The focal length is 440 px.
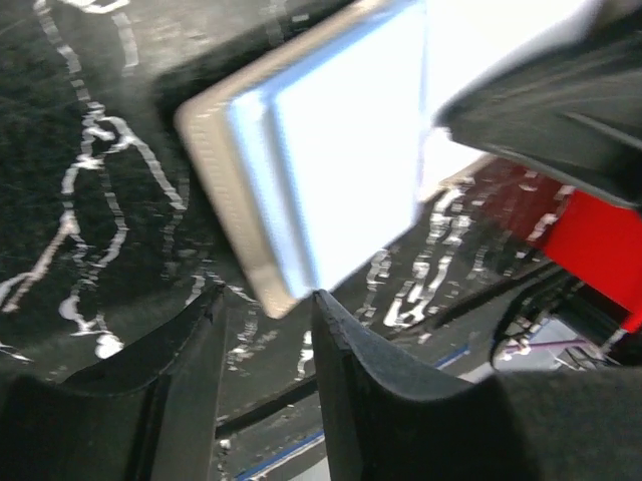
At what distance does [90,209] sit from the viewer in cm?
11.3

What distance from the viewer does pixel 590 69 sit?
157 millimetres

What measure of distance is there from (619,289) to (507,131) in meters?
0.217

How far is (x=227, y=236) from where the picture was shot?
0.150 meters

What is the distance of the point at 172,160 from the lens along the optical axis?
0.392ft

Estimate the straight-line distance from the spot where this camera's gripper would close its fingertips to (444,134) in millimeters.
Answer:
97

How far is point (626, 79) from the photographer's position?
0.153 metres

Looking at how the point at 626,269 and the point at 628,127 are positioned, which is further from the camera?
the point at 626,269

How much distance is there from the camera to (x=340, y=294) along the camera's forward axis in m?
0.221

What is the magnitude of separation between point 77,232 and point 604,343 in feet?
1.554

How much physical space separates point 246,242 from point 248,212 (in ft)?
0.044

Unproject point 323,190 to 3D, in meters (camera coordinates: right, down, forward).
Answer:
(0.000, -0.016, 0.143)

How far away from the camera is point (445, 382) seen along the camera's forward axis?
7.2 cm

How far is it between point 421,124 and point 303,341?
4.89 inches

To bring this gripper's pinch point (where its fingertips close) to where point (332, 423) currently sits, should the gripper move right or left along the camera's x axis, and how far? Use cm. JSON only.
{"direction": "right", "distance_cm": 2.1}

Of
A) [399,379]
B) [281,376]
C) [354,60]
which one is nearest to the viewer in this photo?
[399,379]

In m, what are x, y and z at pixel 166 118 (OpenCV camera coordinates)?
(-0.041, -0.032, 0.111)

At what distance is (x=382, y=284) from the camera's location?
24.2cm

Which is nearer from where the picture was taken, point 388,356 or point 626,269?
point 388,356

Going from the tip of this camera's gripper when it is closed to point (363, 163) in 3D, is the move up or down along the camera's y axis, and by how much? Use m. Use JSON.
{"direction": "up", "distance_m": 0.045}

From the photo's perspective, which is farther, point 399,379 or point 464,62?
point 464,62

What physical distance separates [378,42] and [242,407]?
19.5 centimetres

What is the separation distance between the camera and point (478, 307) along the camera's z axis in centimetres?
37.2

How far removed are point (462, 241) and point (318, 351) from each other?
6.59 inches

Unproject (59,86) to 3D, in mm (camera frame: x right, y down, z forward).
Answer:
(-59, -35, 91)

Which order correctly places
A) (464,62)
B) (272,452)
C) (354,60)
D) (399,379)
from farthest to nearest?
(272,452) → (464,62) → (354,60) → (399,379)

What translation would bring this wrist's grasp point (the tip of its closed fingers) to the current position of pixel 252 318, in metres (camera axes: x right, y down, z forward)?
(-0.012, 0.015, 0.041)
